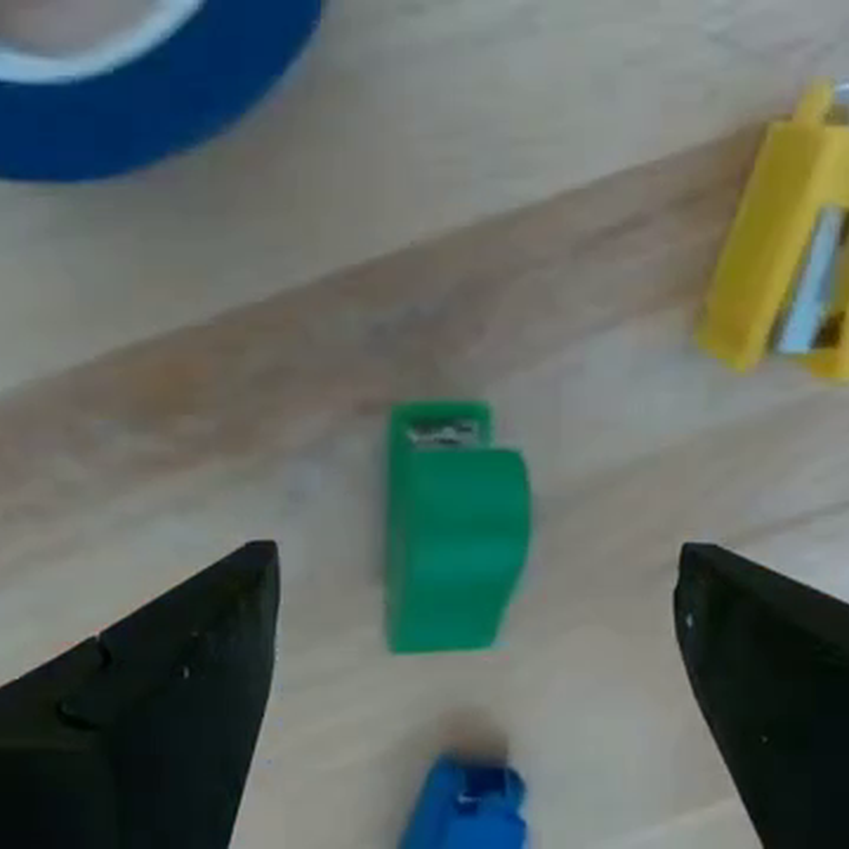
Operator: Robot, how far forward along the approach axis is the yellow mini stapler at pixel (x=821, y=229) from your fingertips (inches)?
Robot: Approx. 0.6 inches
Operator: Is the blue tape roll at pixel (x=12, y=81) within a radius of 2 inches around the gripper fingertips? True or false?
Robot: False
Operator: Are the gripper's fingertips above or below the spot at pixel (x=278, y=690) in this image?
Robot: Above
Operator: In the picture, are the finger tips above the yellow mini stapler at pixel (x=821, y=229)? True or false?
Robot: False
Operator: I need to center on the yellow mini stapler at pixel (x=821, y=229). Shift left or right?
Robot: Right
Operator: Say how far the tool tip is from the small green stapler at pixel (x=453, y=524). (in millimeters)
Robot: Approx. 8 millimeters
